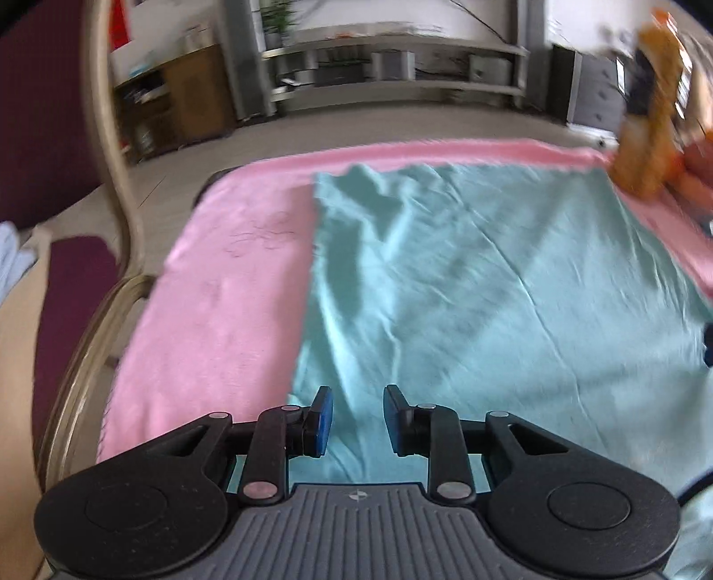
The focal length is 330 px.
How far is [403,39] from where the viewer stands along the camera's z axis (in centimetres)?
148.4

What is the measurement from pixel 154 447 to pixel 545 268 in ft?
0.90

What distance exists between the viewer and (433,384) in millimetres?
182

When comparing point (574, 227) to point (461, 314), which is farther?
point (574, 227)

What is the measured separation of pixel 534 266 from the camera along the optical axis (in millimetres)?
239

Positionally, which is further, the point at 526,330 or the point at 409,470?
the point at 526,330

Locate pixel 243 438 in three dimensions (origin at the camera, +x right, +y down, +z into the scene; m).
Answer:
(-0.034, 0.036, 0.088)

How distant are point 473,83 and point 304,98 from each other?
3.617 ft

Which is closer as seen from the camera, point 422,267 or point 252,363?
point 252,363

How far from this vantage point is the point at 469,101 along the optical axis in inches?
73.68

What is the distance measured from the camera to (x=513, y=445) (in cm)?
7.3

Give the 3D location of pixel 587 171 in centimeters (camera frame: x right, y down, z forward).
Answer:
(32.5, -20.6, 36.1)

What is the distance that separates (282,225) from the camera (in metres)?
0.31

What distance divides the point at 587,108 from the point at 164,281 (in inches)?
97.19

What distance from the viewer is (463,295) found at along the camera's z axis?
224mm

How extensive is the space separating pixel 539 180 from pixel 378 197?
206mm

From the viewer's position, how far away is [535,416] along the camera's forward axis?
162 mm

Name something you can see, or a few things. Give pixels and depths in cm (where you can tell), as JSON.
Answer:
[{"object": "orange container", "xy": [646, 120]}, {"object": "teal shirt", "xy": [490, 290], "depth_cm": 22.6}, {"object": "chair", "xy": [112, 187], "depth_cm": 26.9}, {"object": "pink towel", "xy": [214, 285], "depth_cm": 26.1}]
